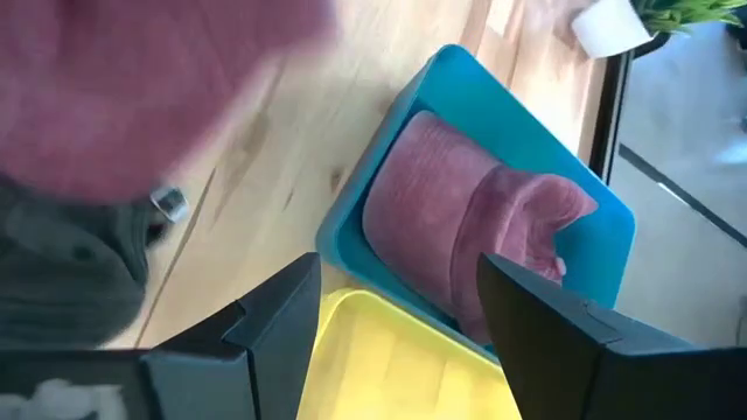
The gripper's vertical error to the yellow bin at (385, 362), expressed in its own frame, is 16.5 centimeters down.
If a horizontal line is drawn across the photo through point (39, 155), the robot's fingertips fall below it.
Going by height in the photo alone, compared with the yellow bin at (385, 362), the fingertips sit higher.
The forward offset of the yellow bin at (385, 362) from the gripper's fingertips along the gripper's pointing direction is 14.7 centimeters.
